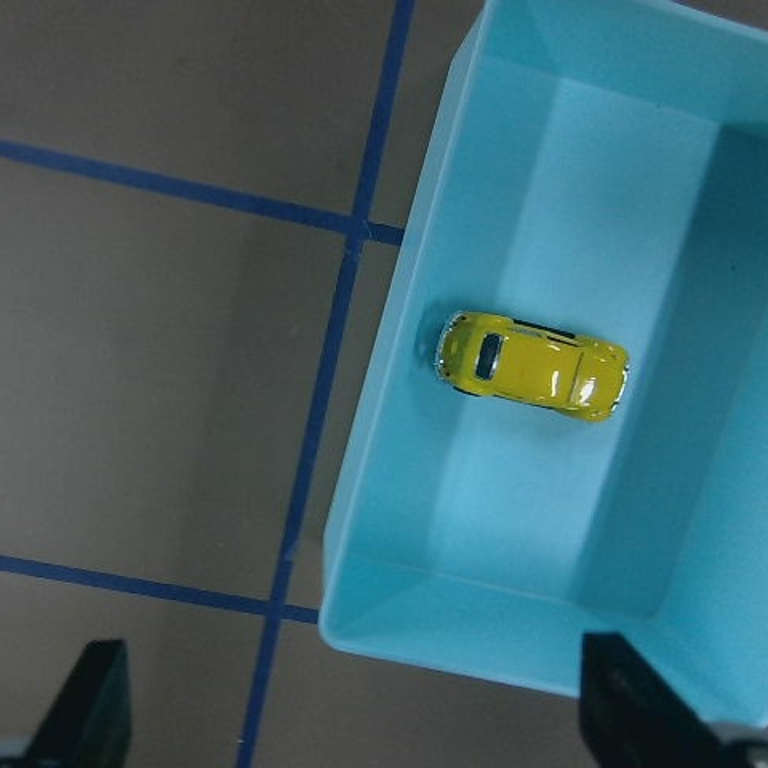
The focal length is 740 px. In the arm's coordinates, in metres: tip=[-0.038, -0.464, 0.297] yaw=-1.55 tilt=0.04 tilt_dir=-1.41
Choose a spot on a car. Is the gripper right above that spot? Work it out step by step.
Car: at (500, 356)
Going straight down, the gripper lands at: (297, 425)
Offset right in the picture ≈ 0.111 m
Offset up in the picture ≈ 0.044 m
Picture right, in the arm's axes = (cos(yaw), sin(yaw)) = (cos(-1.55), sin(-1.55)) = (0.021, -1.000)
Picture up, in the arm's axes = (-sin(yaw), cos(yaw)) = (1.000, 0.021)
Move = offset right × picture right + offset up × picture up = 0.111 × (0.021, -1.000) + 0.044 × (1.000, 0.021) = (0.046, -0.110) m
Target = tip + move = (-0.038, -0.464) + (0.046, -0.110) = (0.008, -0.574) m
Length of the move = √(0.046² + (-0.110)²) = 0.119 m
Lined up (within 0.02 m)? 0.119 ≥ 0.02, so no
